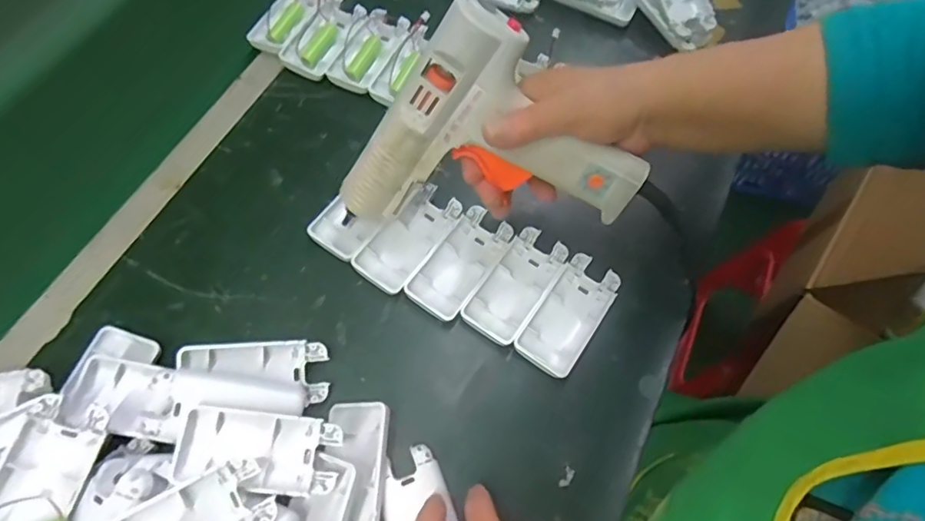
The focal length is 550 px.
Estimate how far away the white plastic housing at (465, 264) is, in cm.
43.1
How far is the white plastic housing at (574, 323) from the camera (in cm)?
41.8
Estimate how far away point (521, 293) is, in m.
0.42
